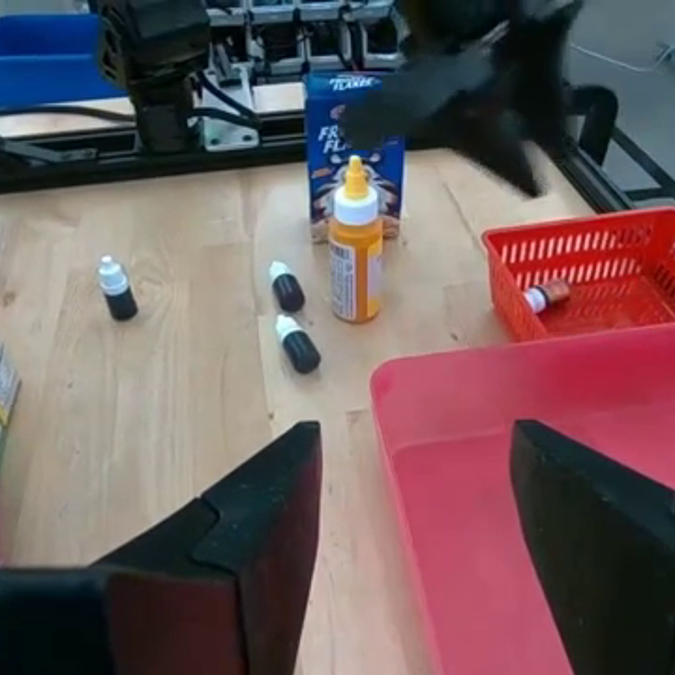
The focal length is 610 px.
the orange-capped bottle forward distance from tips along the approach axis (inches): 11.3
left/right shift for the orange-capped bottle (inches; use signs: + is left): 0.4
